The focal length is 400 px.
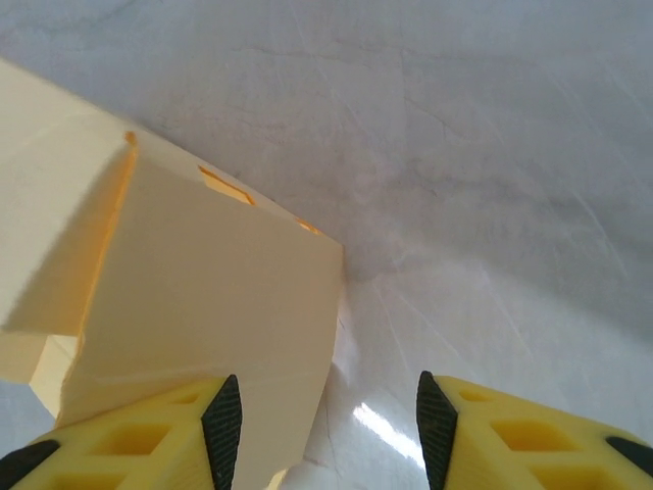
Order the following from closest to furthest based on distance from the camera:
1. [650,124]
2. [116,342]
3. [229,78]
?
[116,342]
[650,124]
[229,78]

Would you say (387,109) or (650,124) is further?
(387,109)

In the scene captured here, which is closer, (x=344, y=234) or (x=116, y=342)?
(x=116, y=342)

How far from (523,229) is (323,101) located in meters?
0.088

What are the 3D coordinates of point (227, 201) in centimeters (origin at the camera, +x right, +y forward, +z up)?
(-2.1, 9.0, 1.0)

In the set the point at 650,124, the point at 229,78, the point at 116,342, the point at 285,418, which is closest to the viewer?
the point at 116,342

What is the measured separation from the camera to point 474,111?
0.130 meters

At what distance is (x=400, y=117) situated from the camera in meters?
0.143

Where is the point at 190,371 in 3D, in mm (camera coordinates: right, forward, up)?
(-29, 89, -28)

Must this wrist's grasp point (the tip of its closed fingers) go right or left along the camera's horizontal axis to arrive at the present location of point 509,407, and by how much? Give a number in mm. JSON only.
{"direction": "right", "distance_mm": 32}

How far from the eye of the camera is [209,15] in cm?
18.9

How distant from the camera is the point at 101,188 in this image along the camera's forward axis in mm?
65

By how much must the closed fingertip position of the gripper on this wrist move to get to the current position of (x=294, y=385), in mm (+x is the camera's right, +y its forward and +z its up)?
(-11, 48, -14)

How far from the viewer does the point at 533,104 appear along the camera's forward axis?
122mm

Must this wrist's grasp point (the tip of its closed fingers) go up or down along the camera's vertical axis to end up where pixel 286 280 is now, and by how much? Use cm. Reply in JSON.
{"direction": "up", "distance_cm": 2.5}

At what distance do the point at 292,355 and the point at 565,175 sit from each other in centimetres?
10.1

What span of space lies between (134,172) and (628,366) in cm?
13.4

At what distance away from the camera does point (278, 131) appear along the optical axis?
0.561ft

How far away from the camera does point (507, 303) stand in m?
0.127

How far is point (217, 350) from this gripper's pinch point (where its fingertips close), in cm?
2.9

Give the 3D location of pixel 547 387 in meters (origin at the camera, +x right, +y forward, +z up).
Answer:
(0.069, 0.122, -0.043)

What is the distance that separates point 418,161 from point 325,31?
6.6 cm

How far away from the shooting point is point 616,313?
11.3cm

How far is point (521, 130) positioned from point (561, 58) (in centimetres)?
2.2

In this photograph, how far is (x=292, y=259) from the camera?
12.1 cm

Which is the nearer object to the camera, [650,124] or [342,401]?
[650,124]

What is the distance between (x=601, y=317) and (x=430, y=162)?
2.76 inches
